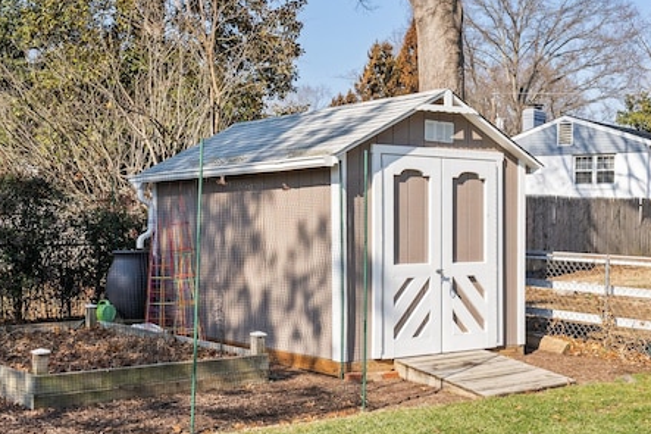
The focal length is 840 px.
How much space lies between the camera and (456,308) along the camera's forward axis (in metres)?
9.78

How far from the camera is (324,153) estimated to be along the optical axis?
8835 millimetres

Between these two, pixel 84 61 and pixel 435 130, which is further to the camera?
pixel 84 61

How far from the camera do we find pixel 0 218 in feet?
41.1

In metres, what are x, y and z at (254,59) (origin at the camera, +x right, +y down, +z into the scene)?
(-1.64, -3.65, 19.43)

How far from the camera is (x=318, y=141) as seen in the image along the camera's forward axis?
31.1 feet

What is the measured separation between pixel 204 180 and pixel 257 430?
16.2 ft

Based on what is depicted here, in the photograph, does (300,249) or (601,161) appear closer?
(300,249)

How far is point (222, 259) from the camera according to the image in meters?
10.5

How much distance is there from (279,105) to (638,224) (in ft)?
42.2

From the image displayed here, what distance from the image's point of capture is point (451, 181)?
980 cm

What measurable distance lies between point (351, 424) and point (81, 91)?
13.6m

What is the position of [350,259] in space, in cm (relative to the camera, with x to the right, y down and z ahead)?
(27, 46, 899)

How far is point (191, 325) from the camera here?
11.2 metres

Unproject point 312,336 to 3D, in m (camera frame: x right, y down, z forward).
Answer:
(-0.15, 1.30, 9.18)

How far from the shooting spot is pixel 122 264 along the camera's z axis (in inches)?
478

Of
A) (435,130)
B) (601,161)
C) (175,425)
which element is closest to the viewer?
(175,425)

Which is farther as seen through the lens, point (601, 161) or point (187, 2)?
point (601, 161)

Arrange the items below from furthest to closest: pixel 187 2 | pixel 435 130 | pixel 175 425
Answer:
pixel 187 2, pixel 435 130, pixel 175 425

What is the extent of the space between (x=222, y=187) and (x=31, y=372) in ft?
12.4

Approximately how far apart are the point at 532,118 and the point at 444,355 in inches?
1039

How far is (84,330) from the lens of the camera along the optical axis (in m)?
10.2

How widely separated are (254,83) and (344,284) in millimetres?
11096
